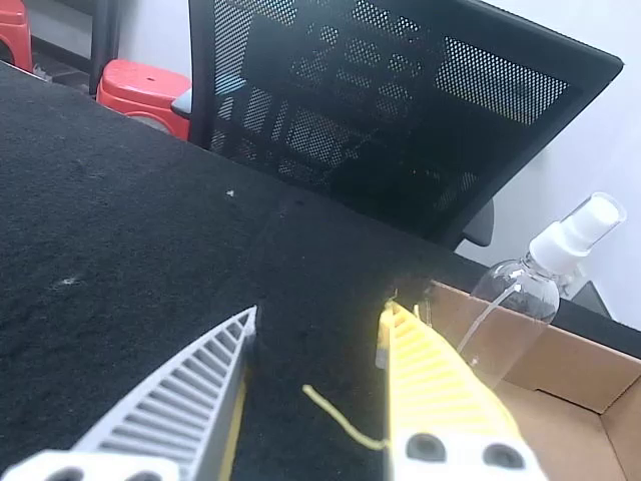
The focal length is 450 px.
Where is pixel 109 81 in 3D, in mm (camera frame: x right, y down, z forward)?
(-585, -448, 1336)

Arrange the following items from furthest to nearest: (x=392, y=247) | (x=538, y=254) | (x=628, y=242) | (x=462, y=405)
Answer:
(x=628, y=242)
(x=392, y=247)
(x=538, y=254)
(x=462, y=405)

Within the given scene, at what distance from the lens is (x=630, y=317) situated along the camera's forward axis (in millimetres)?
964

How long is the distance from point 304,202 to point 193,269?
0.150 metres

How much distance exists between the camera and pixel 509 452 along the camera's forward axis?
2.95 inches

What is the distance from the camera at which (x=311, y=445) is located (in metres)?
0.232

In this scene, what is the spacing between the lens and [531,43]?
16.92 inches

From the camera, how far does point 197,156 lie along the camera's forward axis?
1.416 ft

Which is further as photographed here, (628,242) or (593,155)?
(593,155)

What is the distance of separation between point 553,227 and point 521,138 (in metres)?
0.319

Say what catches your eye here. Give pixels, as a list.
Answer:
- box wall [541, 346]

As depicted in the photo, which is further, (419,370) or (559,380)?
(559,380)

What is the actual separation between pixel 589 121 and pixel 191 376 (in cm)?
144.0

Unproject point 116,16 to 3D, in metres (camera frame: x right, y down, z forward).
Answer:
(-0.778, -0.881, 1.840)

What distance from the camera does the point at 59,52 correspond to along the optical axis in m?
2.037

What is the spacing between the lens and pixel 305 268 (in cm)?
34.7

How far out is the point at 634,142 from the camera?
1120 mm

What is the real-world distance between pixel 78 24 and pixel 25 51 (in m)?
0.424
